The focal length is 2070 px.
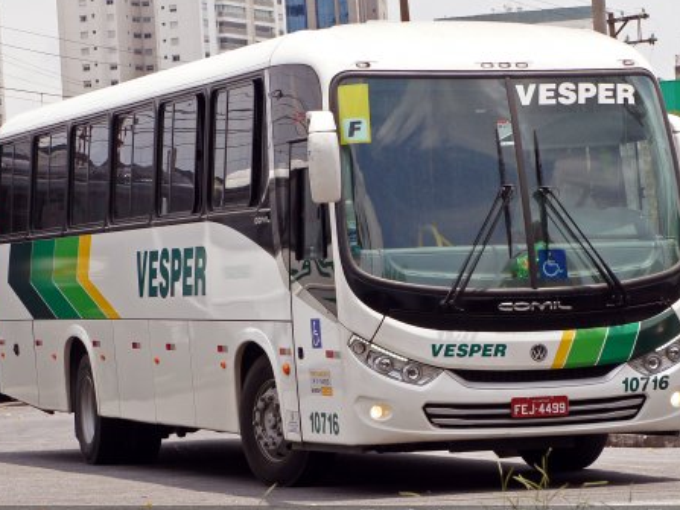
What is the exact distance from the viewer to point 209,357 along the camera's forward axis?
1594 cm

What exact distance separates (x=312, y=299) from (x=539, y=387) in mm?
1663

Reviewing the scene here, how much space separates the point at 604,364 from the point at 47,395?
7.81 metres

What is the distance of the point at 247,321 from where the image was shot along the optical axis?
1511cm

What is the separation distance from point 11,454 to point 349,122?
29.7 feet

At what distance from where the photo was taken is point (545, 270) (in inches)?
537

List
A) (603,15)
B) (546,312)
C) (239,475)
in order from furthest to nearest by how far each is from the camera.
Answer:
(603,15) → (239,475) → (546,312)

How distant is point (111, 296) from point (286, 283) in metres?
4.04

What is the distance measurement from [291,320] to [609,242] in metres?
2.25

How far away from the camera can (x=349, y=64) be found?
1396 centimetres

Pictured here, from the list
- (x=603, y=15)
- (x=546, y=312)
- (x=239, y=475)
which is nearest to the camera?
(x=546, y=312)

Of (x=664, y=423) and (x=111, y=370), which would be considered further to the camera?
(x=111, y=370)

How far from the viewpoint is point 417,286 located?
44.1 feet

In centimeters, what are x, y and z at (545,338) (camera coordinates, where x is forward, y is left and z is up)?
(1350, -134, -55)

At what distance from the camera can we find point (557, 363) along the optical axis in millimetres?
13513

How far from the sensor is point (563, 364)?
44.4 ft

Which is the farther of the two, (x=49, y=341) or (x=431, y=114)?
(x=49, y=341)

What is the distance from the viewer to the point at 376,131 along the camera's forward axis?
542 inches

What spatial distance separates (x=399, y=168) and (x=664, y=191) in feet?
6.21

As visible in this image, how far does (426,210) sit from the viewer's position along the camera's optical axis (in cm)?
1362

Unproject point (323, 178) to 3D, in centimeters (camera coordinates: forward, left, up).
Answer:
(1336, 11, 49)

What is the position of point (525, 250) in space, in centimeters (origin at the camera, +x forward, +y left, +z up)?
(1366, -123, 3)
